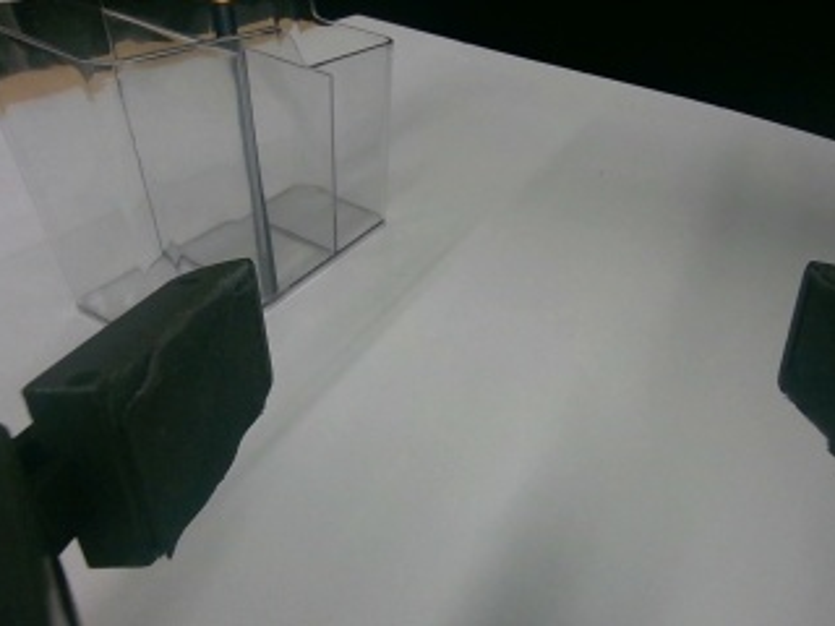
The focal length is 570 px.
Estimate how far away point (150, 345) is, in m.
0.067
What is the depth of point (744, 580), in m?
0.159
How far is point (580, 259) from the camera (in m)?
0.282
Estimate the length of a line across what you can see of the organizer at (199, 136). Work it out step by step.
Real size ≈ 13.2 cm
Edges: (16, 160), (387, 160)
Size in the image = 387 − 16 = 371 px
